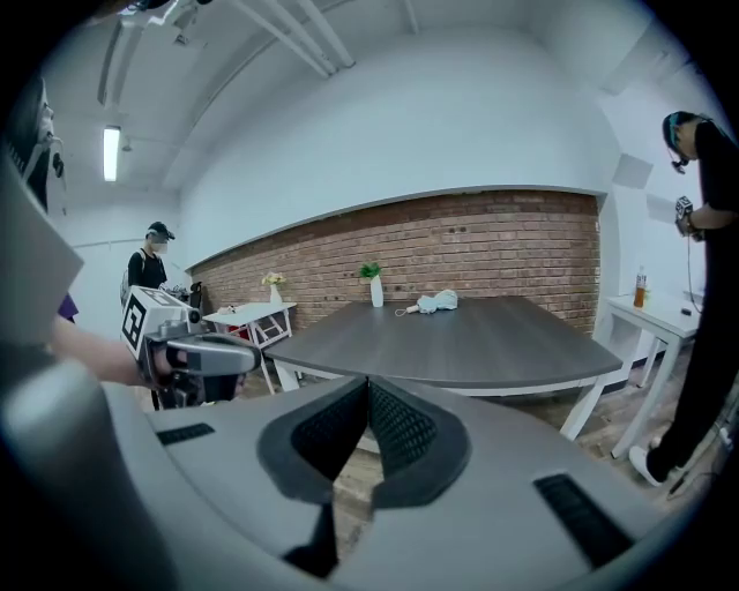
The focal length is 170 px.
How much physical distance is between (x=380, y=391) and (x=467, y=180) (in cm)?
114.1

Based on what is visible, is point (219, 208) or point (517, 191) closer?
point (517, 191)

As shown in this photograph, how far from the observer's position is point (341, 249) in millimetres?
1315

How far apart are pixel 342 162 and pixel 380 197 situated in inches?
16.13

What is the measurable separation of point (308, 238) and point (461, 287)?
1240mm

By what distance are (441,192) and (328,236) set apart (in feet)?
2.874

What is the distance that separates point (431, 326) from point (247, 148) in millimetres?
2413

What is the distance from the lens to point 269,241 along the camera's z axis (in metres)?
1.579

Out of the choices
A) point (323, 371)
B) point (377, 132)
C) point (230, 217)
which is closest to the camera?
point (323, 371)

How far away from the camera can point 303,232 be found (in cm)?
141.5

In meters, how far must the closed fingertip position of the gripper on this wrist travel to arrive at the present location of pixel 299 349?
0.627

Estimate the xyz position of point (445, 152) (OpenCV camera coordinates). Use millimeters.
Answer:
(451, -821, 822)

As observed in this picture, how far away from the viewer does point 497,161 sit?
0.727m

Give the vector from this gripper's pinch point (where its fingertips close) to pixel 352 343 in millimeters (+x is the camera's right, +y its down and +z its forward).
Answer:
(-55, 147, 552)

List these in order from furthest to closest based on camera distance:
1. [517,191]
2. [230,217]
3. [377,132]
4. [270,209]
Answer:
[230,217]
[270,209]
[377,132]
[517,191]

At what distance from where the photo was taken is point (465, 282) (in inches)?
41.02

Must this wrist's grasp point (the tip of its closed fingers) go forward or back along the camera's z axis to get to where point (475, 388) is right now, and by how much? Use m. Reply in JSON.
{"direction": "forward", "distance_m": 0.255}

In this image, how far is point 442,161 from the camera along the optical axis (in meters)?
0.838

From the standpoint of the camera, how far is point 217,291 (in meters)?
2.178

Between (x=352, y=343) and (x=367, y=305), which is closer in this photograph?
(x=352, y=343)

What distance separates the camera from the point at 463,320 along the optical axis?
2.401 feet

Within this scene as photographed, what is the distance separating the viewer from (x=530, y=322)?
572 millimetres

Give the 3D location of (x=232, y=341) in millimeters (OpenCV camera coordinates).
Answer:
(-168, 61, 179)

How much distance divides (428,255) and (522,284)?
0.650m

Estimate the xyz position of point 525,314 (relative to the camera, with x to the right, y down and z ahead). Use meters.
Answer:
(0.740, 0.107, 0.655)

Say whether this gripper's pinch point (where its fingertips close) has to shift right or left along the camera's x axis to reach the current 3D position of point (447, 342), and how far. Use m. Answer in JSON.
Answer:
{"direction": "right", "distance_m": 0.283}

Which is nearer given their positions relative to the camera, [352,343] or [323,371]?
[323,371]
